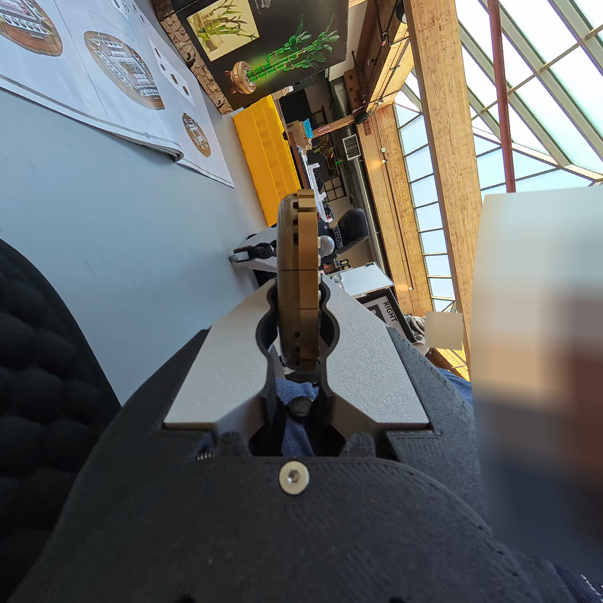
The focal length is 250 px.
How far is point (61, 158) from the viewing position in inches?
5.74

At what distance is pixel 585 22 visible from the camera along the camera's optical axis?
3.51 m

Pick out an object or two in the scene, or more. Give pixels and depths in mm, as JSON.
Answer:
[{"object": "yellow bin", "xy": [264, 163], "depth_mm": 618}, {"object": "round tan lego assembly", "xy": [296, 277], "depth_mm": 102}]

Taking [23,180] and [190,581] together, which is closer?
[190,581]

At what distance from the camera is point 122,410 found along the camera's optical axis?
67 mm

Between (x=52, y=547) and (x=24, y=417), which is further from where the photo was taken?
(x=24, y=417)

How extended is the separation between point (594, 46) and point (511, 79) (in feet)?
4.62

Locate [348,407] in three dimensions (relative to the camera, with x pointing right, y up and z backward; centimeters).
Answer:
(1.3, -2.8, -6.8)

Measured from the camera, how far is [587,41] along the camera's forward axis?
11.774 feet

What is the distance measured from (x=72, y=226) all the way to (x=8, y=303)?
7.1 cm

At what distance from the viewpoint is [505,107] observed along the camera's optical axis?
3.73 metres

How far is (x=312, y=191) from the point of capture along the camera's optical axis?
0.371 feet

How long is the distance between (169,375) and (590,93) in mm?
7085

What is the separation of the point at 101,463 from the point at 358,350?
0.07 m

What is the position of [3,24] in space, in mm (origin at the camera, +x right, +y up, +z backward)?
(-157, 146, -133)

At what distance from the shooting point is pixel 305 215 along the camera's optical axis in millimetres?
101

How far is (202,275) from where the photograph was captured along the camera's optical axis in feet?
0.86

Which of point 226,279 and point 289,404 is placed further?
point 226,279
